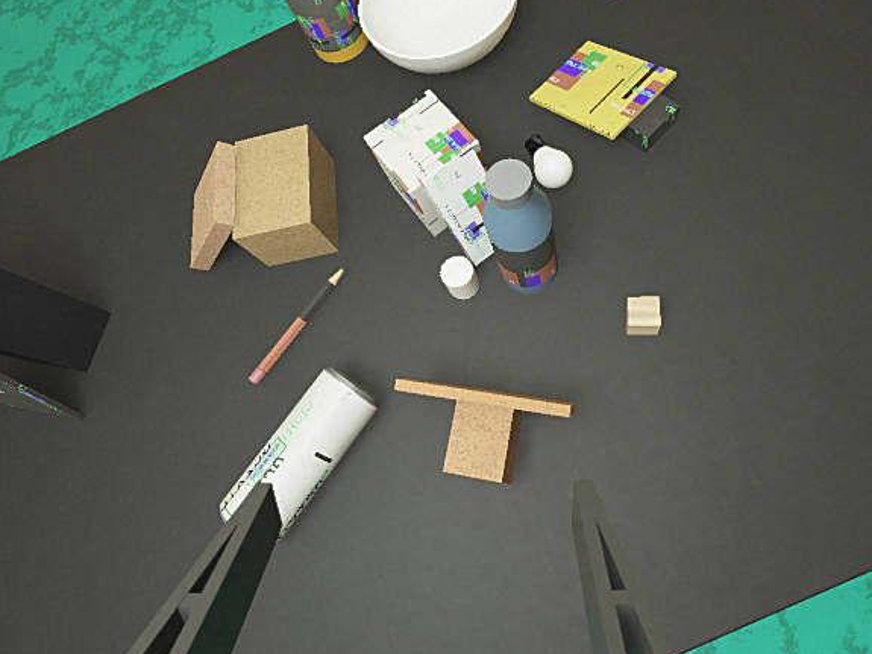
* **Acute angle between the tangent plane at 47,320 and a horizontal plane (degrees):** 90
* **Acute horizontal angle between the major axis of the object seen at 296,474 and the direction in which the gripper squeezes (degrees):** 53
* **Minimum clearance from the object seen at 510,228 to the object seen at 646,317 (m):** 0.064
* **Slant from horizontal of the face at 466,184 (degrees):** 64
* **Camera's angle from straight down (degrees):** 23
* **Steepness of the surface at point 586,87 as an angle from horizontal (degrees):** 13
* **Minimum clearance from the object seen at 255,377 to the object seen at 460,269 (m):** 0.099
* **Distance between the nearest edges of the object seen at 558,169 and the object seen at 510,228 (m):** 0.048
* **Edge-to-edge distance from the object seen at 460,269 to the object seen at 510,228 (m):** 0.021
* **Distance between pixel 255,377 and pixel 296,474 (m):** 0.115
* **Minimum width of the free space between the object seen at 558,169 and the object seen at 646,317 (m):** 0.121
